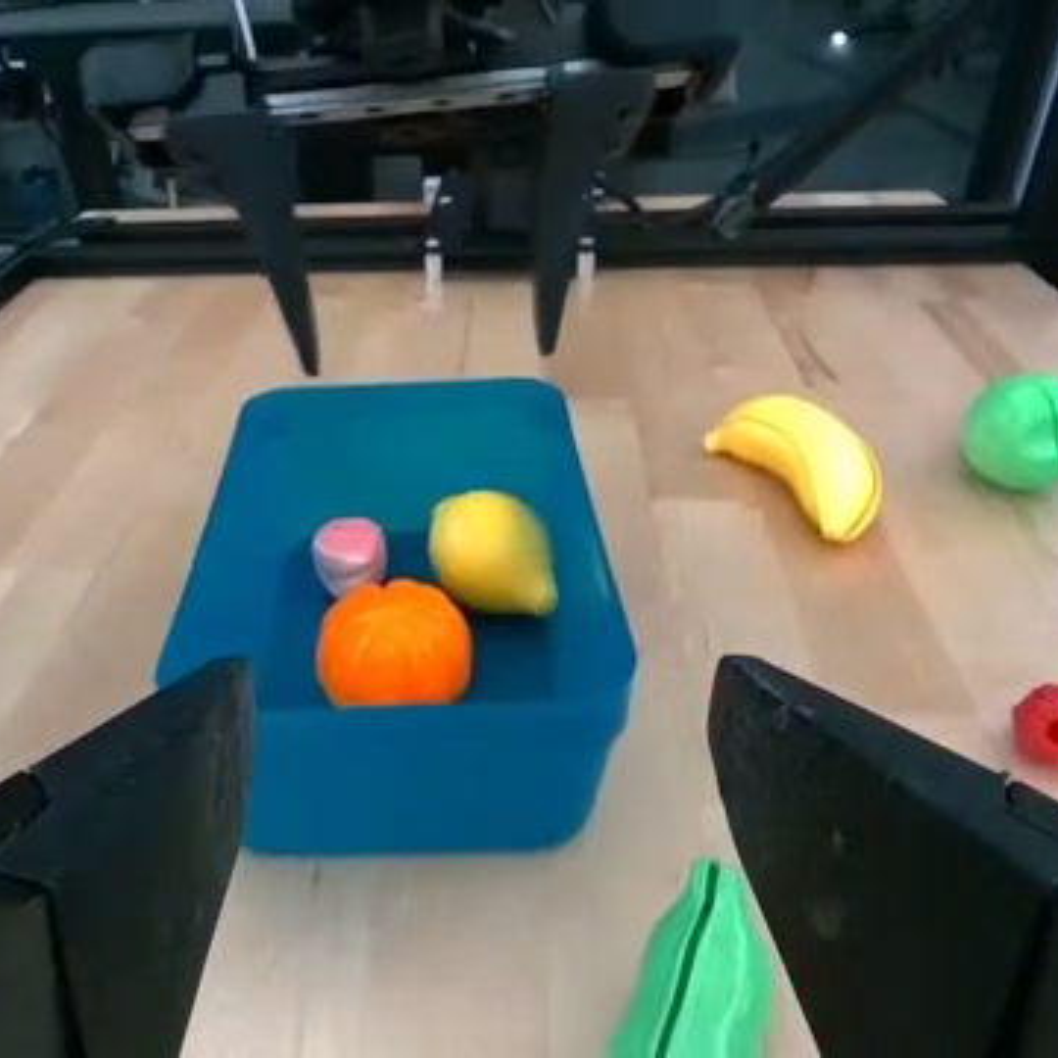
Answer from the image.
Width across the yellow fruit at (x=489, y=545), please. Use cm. I'd put it at 4.4 centimeters.
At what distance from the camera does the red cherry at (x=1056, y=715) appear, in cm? About 28.4 centimeters.
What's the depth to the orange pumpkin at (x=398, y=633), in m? It's about 0.300 meters away.
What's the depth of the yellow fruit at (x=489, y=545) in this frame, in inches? I'd say 13.5 inches.
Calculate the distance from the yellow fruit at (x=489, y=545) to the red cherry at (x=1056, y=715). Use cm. Somewhere around 18.3 centimeters.
